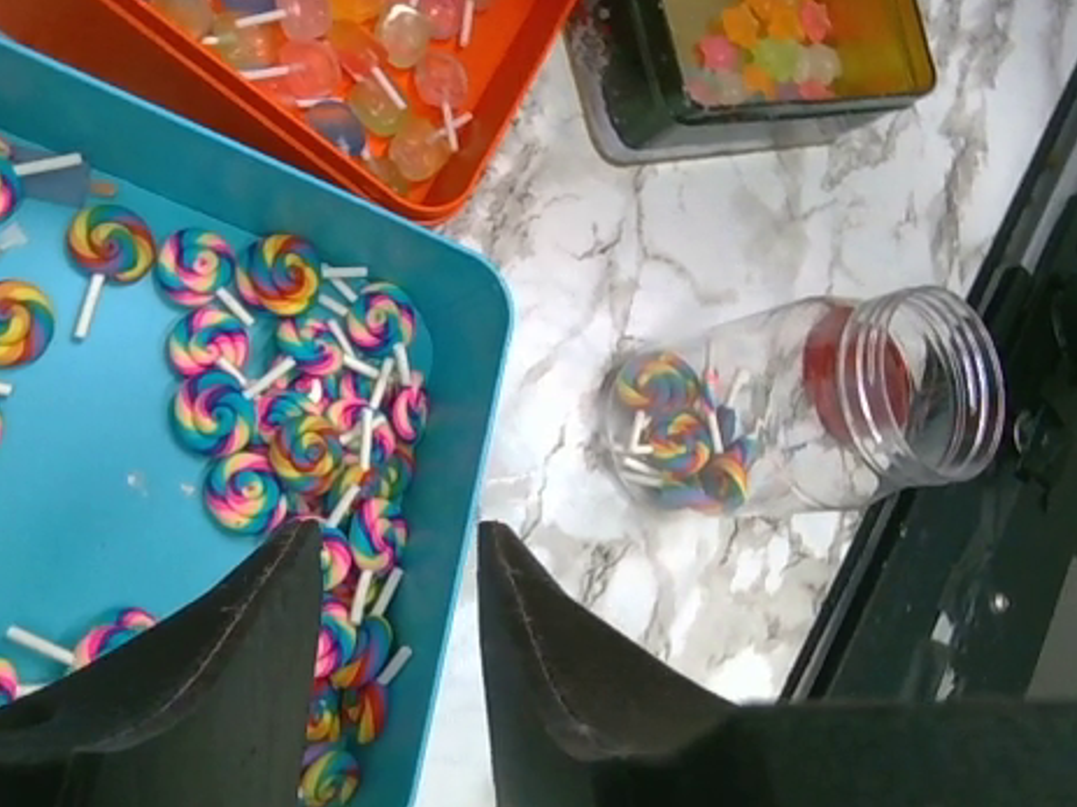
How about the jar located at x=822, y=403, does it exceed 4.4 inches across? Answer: No
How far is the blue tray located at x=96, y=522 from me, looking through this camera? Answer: 10.8 inches
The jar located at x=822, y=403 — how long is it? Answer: 5.5 inches
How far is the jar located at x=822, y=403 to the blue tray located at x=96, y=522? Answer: 8.8 inches
